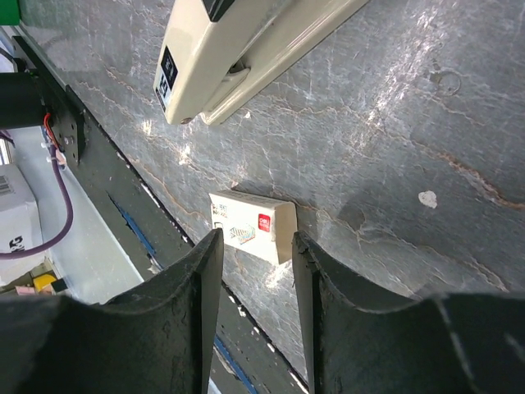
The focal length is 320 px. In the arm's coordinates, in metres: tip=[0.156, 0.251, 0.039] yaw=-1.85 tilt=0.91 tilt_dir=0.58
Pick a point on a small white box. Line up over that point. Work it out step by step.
Small white box: pixel (257, 225)
Where the gripper would land: (279, 225)
Offset right in the picture ≈ -0.013 m
Offset up in the picture ≈ -0.003 m
Picture right, in the arm's axes = (cos(yaw), sin(yaw)) = (cos(-1.85), sin(-1.85)) = (-0.276, -0.961)
Picture up, in the arm's axes = (-sin(yaw), cos(yaw)) = (0.961, -0.276)
Move = offset right × picture right + offset up × picture up = -0.013 × (-0.276, -0.961) + (-0.003) × (0.961, -0.276) = (0.001, 0.013) m
Target = tip + move = (0.156, 0.251) + (0.001, 0.013) = (0.157, 0.264) m
Length of the move = √(0.001² + 0.013²) = 0.013 m
Already lined up (within 0.02 m)? 0.013 < 0.02, so yes
